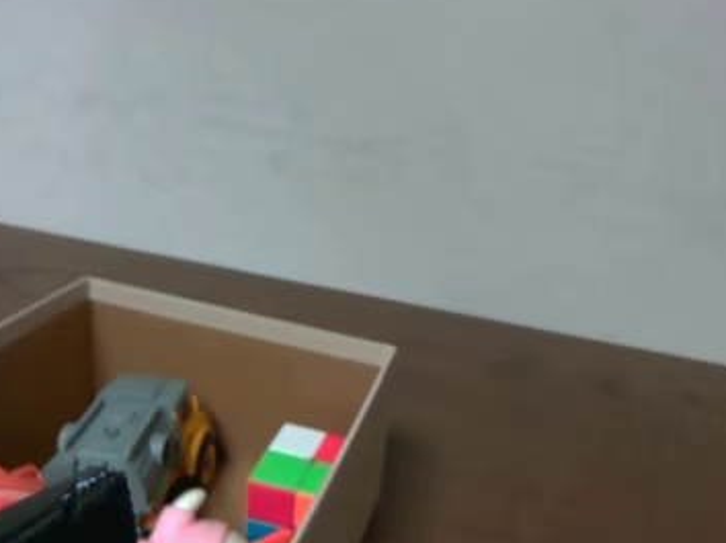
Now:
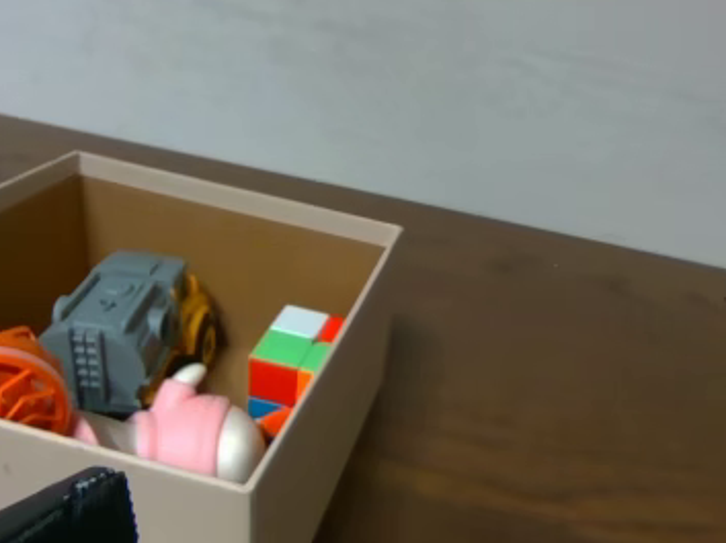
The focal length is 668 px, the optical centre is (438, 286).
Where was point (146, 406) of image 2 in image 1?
[146, 535]
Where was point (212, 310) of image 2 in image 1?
[212, 427]
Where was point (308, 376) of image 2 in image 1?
[306, 500]
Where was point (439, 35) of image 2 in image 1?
[433, 149]
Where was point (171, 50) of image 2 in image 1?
[179, 165]
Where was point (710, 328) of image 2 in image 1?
[706, 428]
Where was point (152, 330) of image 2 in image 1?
[154, 456]
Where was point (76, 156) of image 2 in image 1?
[85, 283]
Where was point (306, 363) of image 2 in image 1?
[304, 485]
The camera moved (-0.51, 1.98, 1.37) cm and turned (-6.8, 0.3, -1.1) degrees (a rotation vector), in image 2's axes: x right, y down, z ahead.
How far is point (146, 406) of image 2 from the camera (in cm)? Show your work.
In image 1: (146, 535)
Lens distortion: small
Corrected for the turn = (146, 535) rotated by (6.8, -0.3, 1.1) degrees = (148, 443)
Parallax in y = 443 - 406 = 37 px
Pixels from centre = 443 - 286 = 157 px
Depth = (focal length · move down - pixels from centre · move ahead) / parallax = (668 · 1.98 - 157 · 1.37) / 37 = (1322.64 - 215.09) / 37 = 1107.55 / 37 = 29.9 cm
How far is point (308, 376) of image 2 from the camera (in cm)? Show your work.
In image 1: (306, 500)
Lens distortion: small
Corrected for the turn = (306, 500) rotated by (6.8, -0.3, 1.1) degrees = (303, 413)
Parallax in y = 413 - 376 = 37 px
Pixels from centre = 413 - 286 = 127 px
Depth = (focal length · move down - pixels from centre · move ahead) / parallax = (668 · 1.98 - 127 · 1.37) / 37 = (1322.64 - 173.99) / 37 = 1148.65 / 37 = 31.0 cm
